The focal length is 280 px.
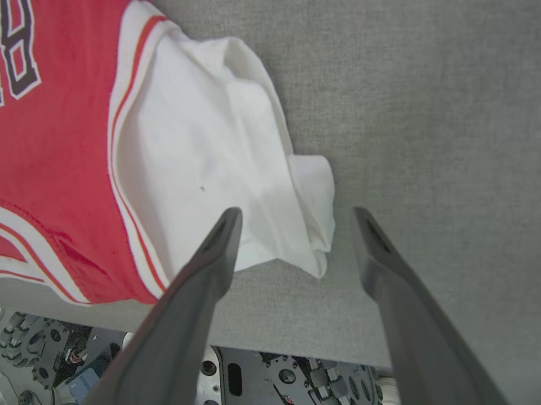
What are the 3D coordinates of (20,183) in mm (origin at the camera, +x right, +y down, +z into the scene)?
(-151, -12, 172)

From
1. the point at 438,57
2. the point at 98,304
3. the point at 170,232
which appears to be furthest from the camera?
the point at 98,304

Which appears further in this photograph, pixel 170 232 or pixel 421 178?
pixel 170 232

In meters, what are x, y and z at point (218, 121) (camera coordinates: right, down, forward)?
(-0.023, -0.037, 0.127)

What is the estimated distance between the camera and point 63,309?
207 mm

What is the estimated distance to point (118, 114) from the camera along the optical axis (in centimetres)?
14.0

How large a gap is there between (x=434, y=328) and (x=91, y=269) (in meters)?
0.18

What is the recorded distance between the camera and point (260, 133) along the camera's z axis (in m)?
0.12

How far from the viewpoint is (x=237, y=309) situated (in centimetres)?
15.9

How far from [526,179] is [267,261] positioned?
4.86 inches

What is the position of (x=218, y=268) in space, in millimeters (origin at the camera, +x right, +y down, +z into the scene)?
(-16, 20, 85)

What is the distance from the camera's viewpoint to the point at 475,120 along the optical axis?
10.5 centimetres

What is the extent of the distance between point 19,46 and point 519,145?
0.25 m

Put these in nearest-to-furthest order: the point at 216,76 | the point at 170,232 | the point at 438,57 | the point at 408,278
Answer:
the point at 408,278, the point at 438,57, the point at 216,76, the point at 170,232

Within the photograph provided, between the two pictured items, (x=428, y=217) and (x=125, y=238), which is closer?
(x=428, y=217)

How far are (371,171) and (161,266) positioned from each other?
122 mm

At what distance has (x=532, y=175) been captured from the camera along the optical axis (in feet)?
0.34

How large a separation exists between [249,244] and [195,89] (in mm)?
78

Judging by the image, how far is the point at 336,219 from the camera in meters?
0.13

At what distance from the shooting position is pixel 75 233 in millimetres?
167

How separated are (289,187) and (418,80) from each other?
0.232 feet

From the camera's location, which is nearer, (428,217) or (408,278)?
(408,278)

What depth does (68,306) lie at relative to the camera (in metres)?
0.20
